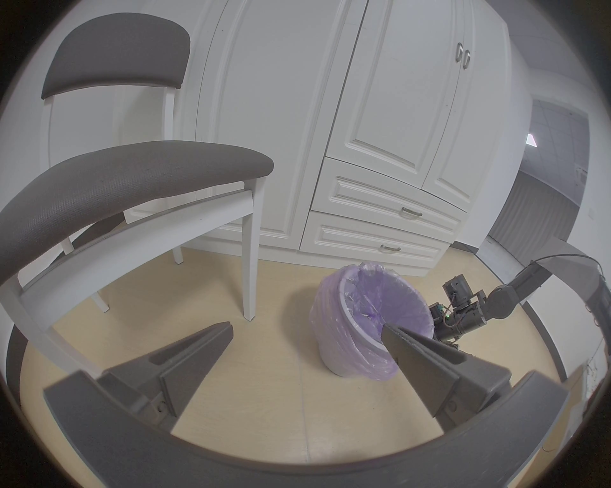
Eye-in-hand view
Distance of the spot at pixel (416, 202) from the lens? Answer: 55.9 centimeters
Distance of the spot at pixel (443, 245) from the lens? Answer: 70.5 centimeters
Distance of the spot at pixel (308, 276) from the lens? Answer: 67.2 centimeters
Distance of the spot at pixel (312, 194) from the lens? Answer: 53.0 centimeters
Distance of the spot at pixel (216, 279) from the lens? Answer: 54.1 centimeters
